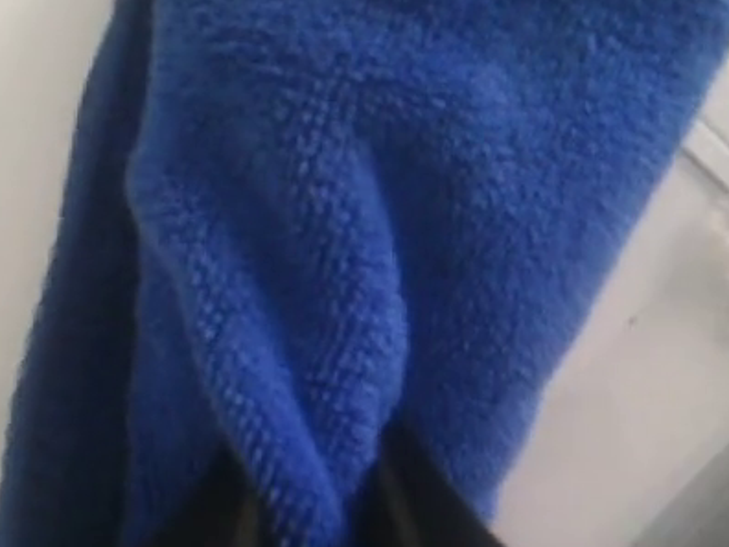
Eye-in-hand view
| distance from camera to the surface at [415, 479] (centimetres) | 10.3 |
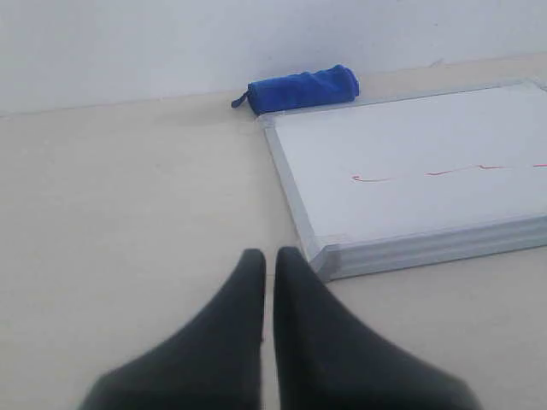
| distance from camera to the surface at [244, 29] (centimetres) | 61.6 |
